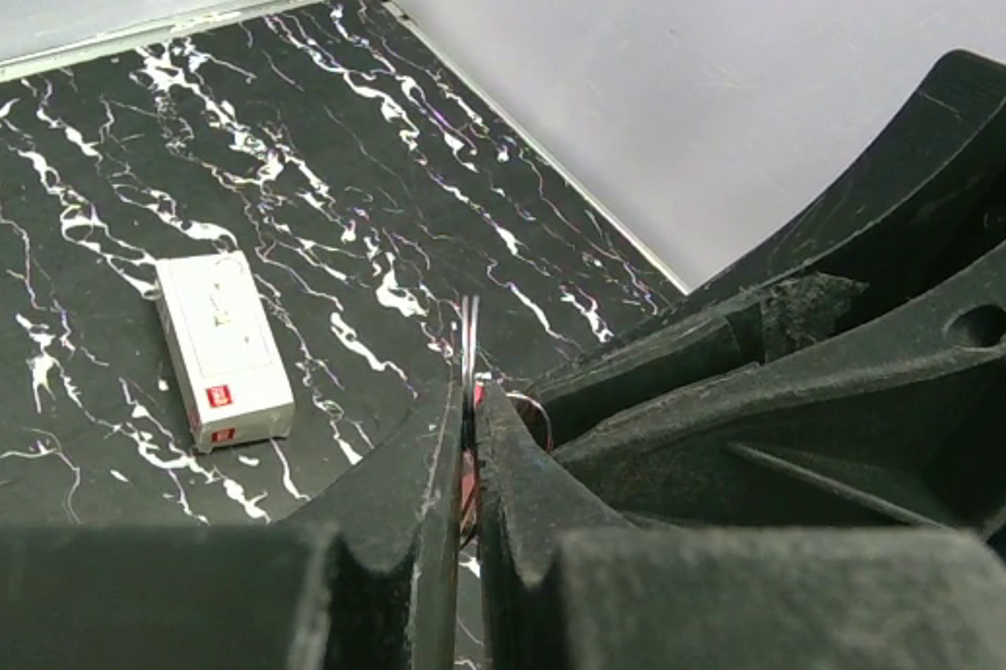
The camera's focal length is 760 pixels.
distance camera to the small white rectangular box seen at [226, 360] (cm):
43
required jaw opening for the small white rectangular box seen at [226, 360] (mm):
56
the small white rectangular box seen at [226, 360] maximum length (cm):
12
